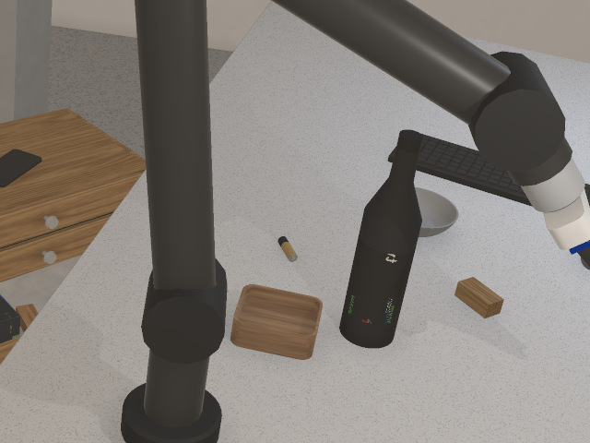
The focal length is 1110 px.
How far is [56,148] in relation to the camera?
96.08 inches

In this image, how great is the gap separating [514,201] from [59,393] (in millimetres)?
932

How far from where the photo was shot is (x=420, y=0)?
4154 mm

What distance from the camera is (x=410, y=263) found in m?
1.442

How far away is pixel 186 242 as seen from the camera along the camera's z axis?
3.670 ft

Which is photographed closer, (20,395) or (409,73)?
(409,73)

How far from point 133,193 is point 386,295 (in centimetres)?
50.1

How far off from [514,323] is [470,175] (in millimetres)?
420

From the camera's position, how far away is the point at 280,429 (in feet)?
4.323

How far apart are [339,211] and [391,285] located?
14.85 inches

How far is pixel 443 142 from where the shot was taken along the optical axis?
6.727ft

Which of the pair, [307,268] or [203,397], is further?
[307,268]

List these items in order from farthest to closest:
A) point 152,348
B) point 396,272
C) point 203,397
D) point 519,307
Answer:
point 519,307 > point 396,272 > point 203,397 > point 152,348

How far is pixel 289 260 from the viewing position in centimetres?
164.1

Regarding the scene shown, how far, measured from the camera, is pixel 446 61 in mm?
1029

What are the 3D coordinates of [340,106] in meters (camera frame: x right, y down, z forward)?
(0.089, -0.224, 2.162)

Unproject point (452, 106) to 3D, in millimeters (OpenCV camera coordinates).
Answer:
(150, -109, 1058)
